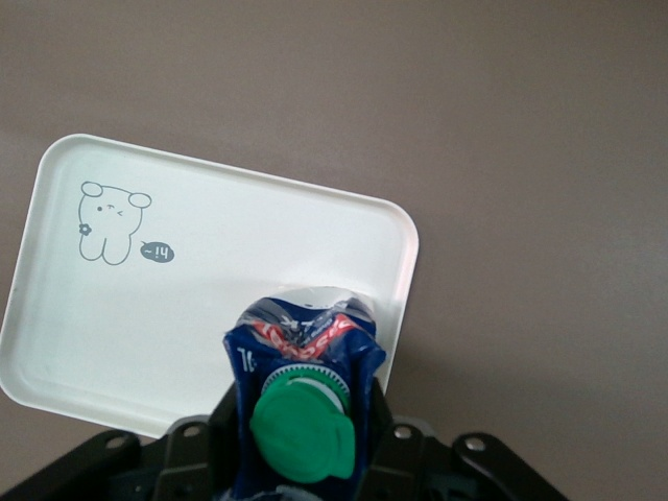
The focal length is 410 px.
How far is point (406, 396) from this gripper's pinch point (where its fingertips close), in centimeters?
17.8

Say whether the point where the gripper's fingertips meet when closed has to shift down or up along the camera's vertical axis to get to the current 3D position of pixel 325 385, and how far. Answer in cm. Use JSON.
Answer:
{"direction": "up", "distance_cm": 1.9}

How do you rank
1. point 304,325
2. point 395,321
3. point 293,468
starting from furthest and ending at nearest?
point 395,321
point 304,325
point 293,468

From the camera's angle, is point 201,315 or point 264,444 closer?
point 264,444

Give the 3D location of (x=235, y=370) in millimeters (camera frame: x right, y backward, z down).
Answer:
(-33, -132, 39)

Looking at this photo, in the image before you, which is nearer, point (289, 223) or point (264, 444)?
point (264, 444)

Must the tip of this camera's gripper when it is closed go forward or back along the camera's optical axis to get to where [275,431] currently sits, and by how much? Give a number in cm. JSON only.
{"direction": "back", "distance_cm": 4.4}

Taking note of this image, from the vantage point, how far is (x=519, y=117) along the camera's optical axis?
0.320 m

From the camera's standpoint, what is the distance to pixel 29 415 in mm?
327

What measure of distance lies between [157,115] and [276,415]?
0.955ft

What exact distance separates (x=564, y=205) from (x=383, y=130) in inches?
6.11

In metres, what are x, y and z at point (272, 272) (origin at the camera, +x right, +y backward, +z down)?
(-0.050, -0.320, 0.016)

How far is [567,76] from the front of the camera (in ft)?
1.049

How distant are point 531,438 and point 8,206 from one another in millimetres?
463

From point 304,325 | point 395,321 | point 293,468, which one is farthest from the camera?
point 395,321

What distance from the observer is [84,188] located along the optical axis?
0.326 metres

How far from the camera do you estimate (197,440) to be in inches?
4.42

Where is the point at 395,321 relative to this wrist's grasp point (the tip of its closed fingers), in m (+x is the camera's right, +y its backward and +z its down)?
(0.056, -0.148, -0.006)

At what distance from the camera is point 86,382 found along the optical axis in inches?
12.76

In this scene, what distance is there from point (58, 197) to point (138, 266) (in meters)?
0.087

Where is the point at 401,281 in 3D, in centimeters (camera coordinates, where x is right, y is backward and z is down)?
(5.0, -31.3, 2.3)

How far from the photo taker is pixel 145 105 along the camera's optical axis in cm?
32.7

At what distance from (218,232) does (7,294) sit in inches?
7.21

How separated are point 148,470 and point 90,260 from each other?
269 millimetres

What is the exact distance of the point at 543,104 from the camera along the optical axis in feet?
1.050

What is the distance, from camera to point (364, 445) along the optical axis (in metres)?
0.126

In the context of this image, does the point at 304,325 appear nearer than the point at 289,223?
Yes
